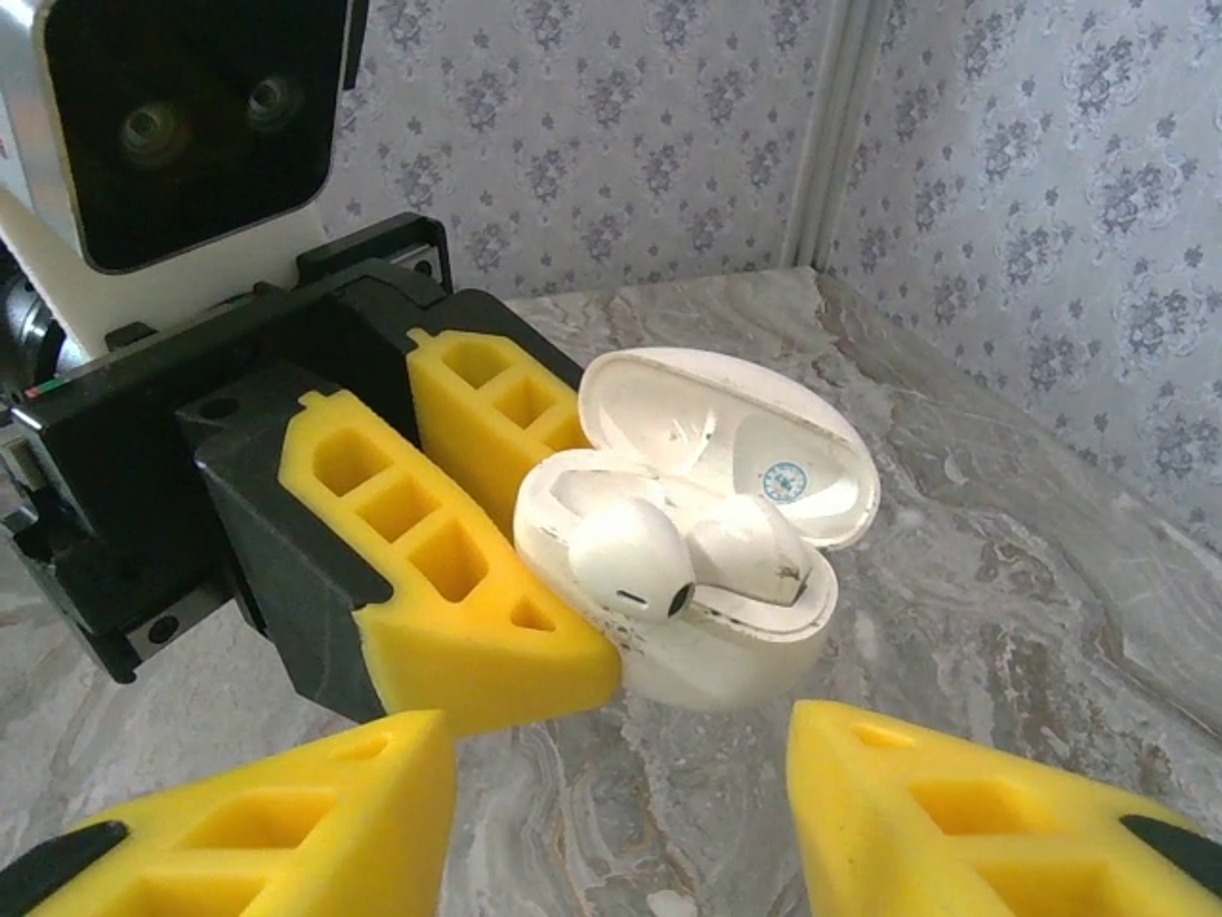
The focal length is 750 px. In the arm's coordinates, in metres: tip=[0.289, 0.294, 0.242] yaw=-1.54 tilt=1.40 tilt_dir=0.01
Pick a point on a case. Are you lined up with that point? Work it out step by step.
Case: at (736, 640)
Spot straight below the gripper: below the picture
Offset right in the picture ≈ 0.014 m
Offset up in the picture ≈ 0.010 m
Picture right, in the arm's axes = (cos(yaw), sin(yaw)) = (cos(-1.54), sin(-1.54)) = (0.031, -1.000)
Picture up, in the arm's axes = (-sin(yaw), cos(yaw)) = (1.000, 0.031)
Move = offset right × picture right + offset up × picture up = 0.014 × (0.031, -1.000) + 0.010 × (1.000, 0.031) = (0.010, -0.014) m
Target = tip + move = (0.289, 0.294) + (0.010, -0.014) = (0.299, 0.280) m
Distance to move = √(0.010² + (-0.014)²) = 0.017 m
Lined up (within 0.02 m)? 0.017 < 0.02, so yes
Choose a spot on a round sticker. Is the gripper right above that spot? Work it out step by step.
Round sticker: at (778, 478)
Spot straight below the gripper: below the picture
Offset right in the picture ≈ 0.022 m
Offset up in the picture ≈ 0.032 m
Picture right, in the arm's axes = (cos(yaw), sin(yaw)) = (cos(-1.54), sin(-1.54)) = (0.031, -1.000)
Picture up, in the arm's axes = (-sin(yaw), cos(yaw)) = (1.000, 0.031)
Move = offset right × picture right + offset up × picture up = 0.022 × (0.031, -1.000) + 0.032 × (1.000, 0.031) = (0.033, -0.021) m
Target = tip + move = (0.289, 0.294) + (0.033, -0.021) = (0.322, 0.273) m
Distance to move = √(0.033² + (-0.021)²) = 0.039 m
Lined up (within 0.02 m)? 0.039 ≥ 0.02, so no
